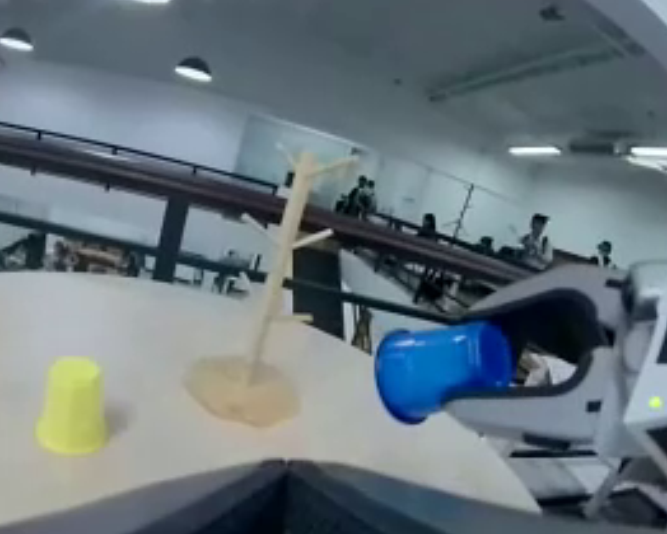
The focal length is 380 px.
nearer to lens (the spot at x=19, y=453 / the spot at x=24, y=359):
spot at x=19, y=453
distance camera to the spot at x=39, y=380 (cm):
37.1
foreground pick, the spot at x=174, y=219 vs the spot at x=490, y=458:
spot at x=490, y=458
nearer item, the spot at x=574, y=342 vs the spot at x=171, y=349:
spot at x=574, y=342
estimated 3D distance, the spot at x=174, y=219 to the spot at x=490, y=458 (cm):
92.7
